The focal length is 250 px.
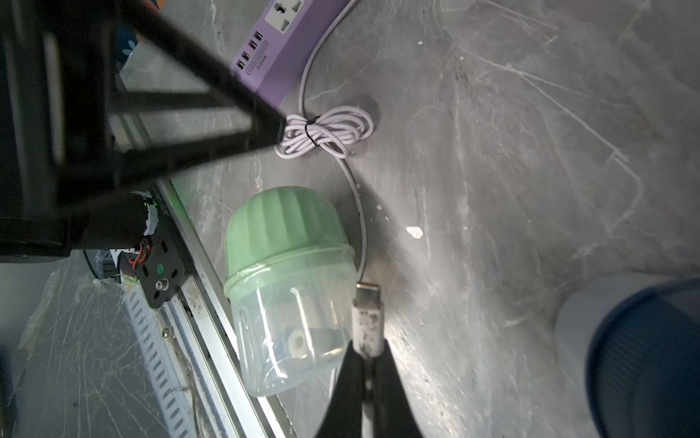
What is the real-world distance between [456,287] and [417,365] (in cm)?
6.4

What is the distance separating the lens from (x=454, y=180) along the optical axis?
0.192 metres

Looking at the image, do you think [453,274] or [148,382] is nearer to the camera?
[453,274]

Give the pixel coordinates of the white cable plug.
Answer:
[365, 319]

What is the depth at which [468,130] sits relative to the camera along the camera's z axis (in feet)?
0.628

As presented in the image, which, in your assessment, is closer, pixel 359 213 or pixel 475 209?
pixel 475 209

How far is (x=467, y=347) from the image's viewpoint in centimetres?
17.7

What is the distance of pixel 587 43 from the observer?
169mm

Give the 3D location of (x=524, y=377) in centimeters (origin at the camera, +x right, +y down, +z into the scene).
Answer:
(10.8, 10.2, 16.3)

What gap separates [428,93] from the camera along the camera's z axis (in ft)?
0.675

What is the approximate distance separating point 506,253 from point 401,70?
6.47 inches

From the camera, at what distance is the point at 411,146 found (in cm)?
20.7

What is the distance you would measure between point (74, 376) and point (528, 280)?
556 millimetres

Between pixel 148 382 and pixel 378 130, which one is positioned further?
pixel 148 382

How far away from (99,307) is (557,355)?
51.4 cm

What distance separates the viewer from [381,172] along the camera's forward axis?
0.700ft

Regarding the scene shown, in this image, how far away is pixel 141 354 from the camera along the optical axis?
11.55 inches

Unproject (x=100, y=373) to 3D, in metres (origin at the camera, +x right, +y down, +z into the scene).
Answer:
(-0.337, 0.192, 0.315)
